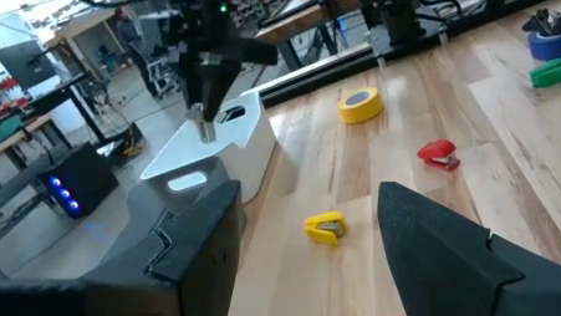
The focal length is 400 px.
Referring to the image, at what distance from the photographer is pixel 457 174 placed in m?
0.382

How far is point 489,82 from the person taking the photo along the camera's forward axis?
0.496 m

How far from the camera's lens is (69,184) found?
334.3cm

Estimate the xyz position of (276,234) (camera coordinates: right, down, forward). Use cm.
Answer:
(-0.4, 8.2, 43.8)

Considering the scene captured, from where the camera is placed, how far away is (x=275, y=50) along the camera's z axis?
0.467 m

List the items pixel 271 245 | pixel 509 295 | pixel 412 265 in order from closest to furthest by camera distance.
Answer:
pixel 509 295, pixel 412 265, pixel 271 245

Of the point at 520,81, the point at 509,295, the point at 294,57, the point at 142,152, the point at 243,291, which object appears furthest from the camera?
the point at 142,152

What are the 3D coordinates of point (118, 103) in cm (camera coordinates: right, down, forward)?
(-196.5, -65.9, 485.2)

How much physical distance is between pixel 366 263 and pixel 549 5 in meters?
0.547

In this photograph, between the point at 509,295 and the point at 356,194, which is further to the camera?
the point at 356,194

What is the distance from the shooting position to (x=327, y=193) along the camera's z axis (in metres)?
0.458

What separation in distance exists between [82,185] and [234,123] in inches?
125.83

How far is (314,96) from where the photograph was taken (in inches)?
29.35

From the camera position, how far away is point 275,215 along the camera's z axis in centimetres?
46.7

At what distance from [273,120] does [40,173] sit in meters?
3.223

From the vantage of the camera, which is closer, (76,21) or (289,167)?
(289,167)

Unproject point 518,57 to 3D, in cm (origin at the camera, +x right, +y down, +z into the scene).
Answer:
(30.8, -13.0, 51.4)

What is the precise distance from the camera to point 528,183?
0.331 m

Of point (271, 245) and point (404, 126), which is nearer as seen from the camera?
point (271, 245)

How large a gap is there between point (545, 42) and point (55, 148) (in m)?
3.924

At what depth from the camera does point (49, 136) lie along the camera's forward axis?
3.643 metres

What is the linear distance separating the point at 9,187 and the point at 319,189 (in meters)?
3.523

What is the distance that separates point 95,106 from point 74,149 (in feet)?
4.474
